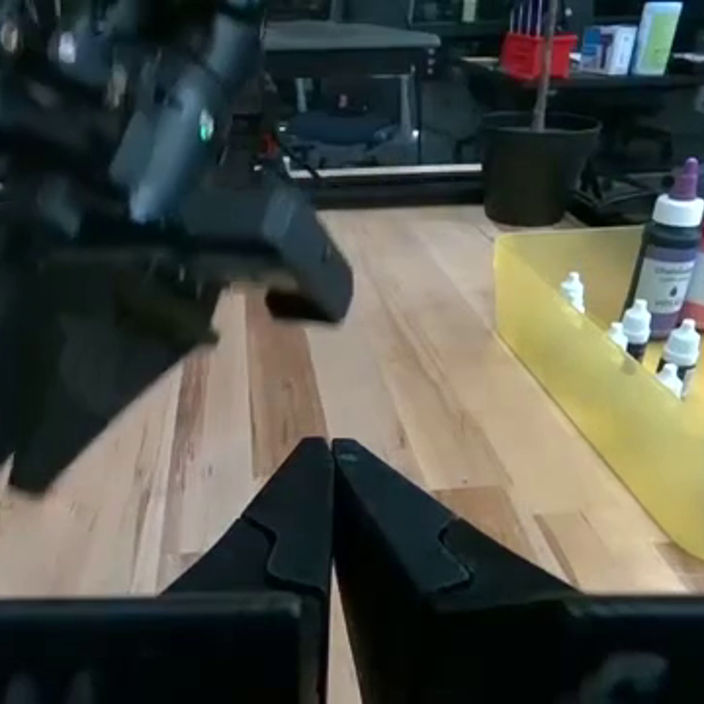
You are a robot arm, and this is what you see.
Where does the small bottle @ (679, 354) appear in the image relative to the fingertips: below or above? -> above
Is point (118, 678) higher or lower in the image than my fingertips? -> lower
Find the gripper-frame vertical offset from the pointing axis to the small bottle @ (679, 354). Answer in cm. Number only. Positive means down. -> 7.3
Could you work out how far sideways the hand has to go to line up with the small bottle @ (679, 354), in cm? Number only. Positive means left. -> -22.7
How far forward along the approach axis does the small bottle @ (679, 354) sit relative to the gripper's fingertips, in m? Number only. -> 0.249
